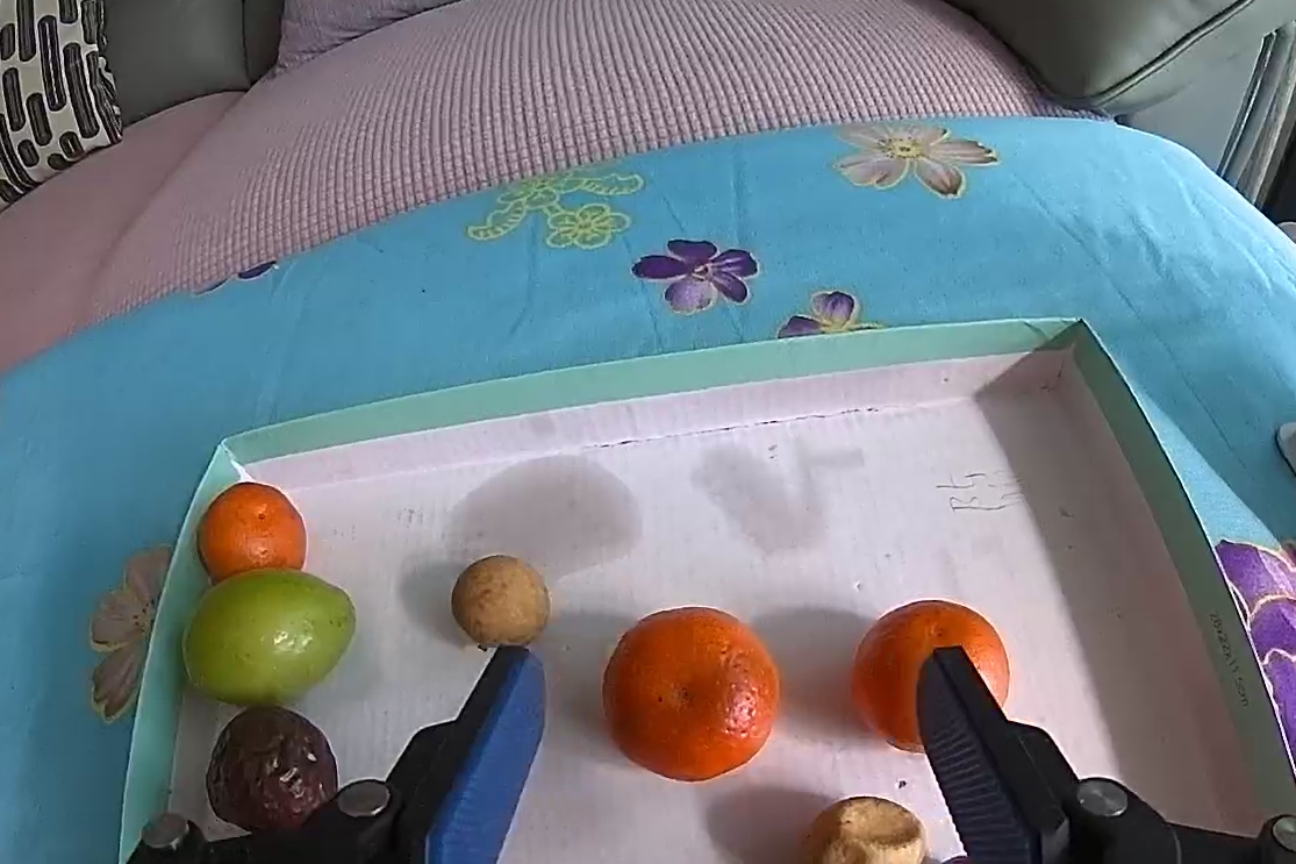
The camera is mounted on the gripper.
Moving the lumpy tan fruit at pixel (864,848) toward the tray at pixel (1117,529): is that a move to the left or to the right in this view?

Right.

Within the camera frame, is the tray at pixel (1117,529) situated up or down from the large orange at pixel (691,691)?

Up.

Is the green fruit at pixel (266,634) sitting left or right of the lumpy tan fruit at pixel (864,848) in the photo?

Left.

